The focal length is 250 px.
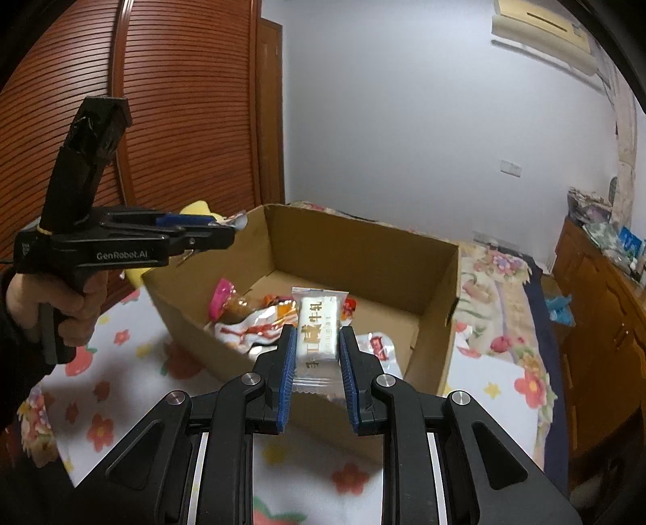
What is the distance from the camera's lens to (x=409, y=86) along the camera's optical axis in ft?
4.52

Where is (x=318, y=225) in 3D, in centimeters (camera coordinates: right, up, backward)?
(0.4, 6.3, -36.2)

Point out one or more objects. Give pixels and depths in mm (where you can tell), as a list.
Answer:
- white nougat bar (316, 322): 117 mm
- strawberry-print tablecloth (101, 424)

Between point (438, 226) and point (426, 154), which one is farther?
point (438, 226)

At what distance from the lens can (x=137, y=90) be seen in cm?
52.5

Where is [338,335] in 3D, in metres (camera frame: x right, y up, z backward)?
(0.010, -0.031, -0.111)

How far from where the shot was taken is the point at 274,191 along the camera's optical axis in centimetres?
221.6

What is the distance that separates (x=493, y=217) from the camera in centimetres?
155.1

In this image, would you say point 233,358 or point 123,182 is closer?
point 233,358

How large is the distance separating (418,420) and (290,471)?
7.86 inches

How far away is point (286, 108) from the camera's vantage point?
1.93 m

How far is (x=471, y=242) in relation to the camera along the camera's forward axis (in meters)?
1.75

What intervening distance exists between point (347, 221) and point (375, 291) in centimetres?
11.2

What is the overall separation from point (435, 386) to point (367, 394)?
0.10 metres

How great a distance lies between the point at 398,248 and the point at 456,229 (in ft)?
5.93

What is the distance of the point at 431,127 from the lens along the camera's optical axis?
4.828 ft

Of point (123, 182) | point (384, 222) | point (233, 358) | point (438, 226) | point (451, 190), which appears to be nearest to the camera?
point (233, 358)

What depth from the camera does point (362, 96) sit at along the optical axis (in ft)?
5.21
